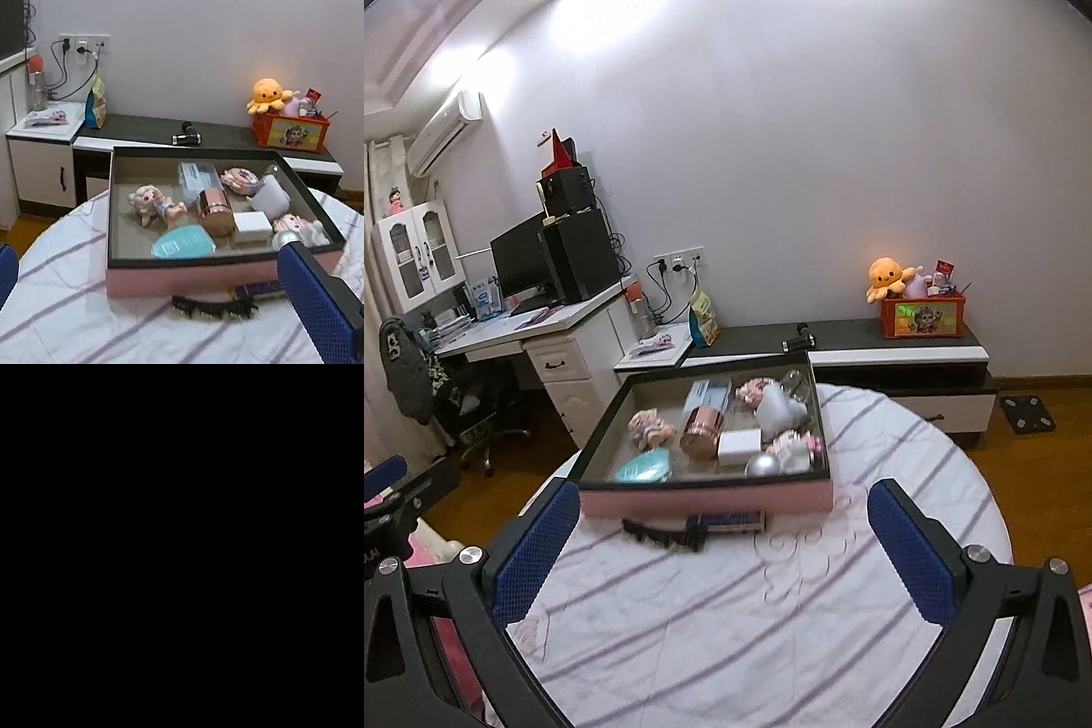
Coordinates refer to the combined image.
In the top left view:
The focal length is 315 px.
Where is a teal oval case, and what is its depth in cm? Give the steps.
Position in the image: (184, 243)
Opposite edges: (153, 242), (213, 241)
Size in pixels = sqrt((213 - 153)**2 + (242 - 241)**2) = 60 px
Physical size ~ 6.7 cm
Distance = focal length * physical size / size in pixels = 315 * 6.7 / 60 = 35.2 cm
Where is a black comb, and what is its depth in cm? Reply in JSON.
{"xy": [214, 309], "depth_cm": 29.4}
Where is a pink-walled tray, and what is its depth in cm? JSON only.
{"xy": [219, 280], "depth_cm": 31.0}
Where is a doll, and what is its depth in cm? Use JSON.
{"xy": [153, 204], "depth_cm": 40.7}
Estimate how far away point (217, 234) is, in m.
0.392
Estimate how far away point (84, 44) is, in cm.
142.9
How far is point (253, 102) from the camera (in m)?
1.368
